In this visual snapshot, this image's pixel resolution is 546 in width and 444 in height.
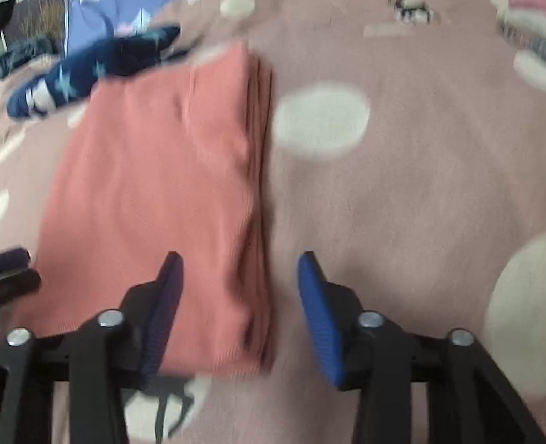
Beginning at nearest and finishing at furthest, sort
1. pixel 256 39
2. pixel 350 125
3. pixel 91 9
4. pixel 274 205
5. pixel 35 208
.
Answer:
pixel 274 205 → pixel 350 125 → pixel 35 208 → pixel 256 39 → pixel 91 9

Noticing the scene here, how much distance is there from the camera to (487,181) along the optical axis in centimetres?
14.3

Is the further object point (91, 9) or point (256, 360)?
point (91, 9)

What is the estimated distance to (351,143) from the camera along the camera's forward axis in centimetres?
19.0

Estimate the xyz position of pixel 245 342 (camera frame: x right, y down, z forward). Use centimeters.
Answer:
(-1.1, 5.5, 13.8)

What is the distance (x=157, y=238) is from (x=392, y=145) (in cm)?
15.4

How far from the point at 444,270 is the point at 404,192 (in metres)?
0.05

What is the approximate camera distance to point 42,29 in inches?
34.45

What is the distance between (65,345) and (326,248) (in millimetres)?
122

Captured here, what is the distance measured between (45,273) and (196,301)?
0.14m

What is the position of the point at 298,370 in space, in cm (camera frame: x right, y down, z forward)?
(1.2, 6.5, 12.9)

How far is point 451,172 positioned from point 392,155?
3.7 cm

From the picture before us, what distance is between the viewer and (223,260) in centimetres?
16.1

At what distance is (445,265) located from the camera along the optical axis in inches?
5.21

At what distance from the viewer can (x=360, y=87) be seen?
22.0 centimetres

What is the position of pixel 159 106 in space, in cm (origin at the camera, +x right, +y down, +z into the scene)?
(-9.8, -9.9, 25.1)

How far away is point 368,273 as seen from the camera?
144 mm

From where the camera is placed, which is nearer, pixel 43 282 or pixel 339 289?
pixel 339 289

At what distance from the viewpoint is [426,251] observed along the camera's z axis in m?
0.14

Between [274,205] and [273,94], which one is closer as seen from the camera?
[274,205]

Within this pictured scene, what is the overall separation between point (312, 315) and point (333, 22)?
1.680 ft

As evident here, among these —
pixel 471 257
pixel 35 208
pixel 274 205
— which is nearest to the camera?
pixel 471 257

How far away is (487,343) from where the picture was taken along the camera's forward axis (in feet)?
0.36
